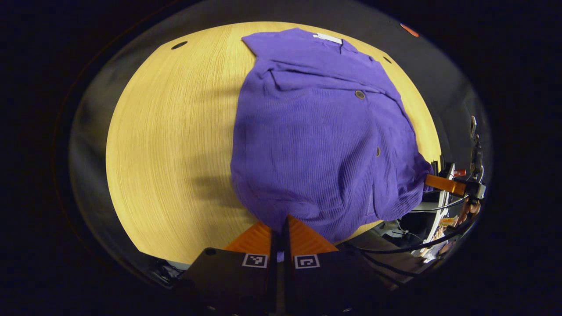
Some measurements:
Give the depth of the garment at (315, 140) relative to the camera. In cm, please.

20.8 cm

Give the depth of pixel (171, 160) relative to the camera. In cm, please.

17.6 cm

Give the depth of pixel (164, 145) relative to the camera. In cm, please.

17.4 cm

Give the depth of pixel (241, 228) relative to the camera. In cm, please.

18.7 cm

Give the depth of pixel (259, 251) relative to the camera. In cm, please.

7.6 cm

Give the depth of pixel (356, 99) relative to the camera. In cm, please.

23.3 cm

